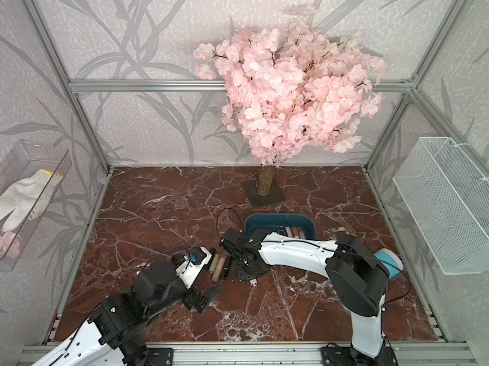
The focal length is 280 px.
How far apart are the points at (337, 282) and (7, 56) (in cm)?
95.5
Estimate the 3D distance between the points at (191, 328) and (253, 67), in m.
0.719
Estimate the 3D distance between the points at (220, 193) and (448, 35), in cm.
89.0
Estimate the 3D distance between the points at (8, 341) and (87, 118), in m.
0.751
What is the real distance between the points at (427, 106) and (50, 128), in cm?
122.2
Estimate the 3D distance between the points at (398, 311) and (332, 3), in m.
0.936
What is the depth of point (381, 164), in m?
1.201
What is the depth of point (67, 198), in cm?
101.1
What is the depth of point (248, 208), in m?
1.090
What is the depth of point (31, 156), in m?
0.801
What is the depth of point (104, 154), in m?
1.214
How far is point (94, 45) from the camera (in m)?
0.876
